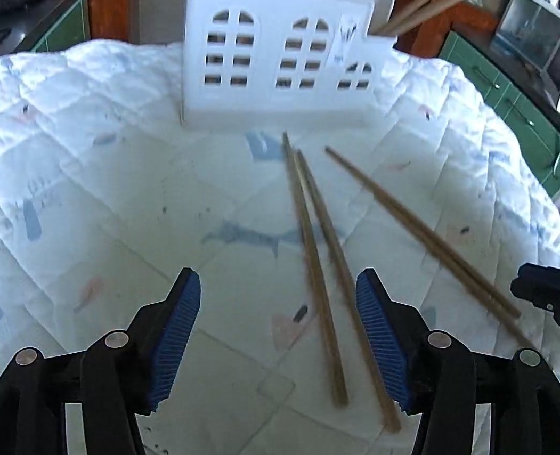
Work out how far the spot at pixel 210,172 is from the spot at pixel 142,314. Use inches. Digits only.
7.3
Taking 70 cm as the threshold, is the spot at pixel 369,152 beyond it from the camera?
No.
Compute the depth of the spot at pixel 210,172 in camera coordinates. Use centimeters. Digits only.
26.0
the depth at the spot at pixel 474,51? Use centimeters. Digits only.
94.7
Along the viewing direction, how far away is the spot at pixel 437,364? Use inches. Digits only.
2.7
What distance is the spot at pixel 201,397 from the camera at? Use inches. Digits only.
6.4
